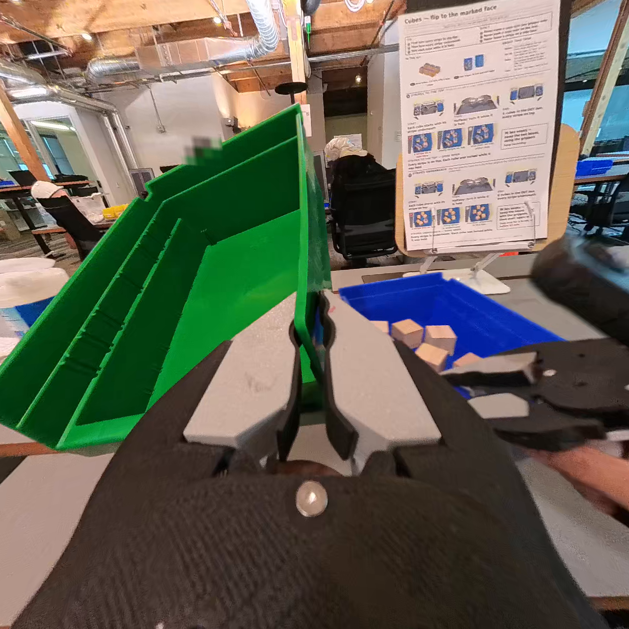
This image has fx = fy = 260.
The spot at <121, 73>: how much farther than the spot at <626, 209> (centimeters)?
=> The spot at <121, 73> sits 203.6 centimetres further back.
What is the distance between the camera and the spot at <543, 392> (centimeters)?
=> It's about 17.0 centimetres away.
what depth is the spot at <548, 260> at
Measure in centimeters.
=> Depth: 13.9 centimetres.
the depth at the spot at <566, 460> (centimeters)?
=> Estimated at 16.4 centimetres.
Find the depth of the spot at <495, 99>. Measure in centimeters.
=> Looks like 50.4 centimetres.
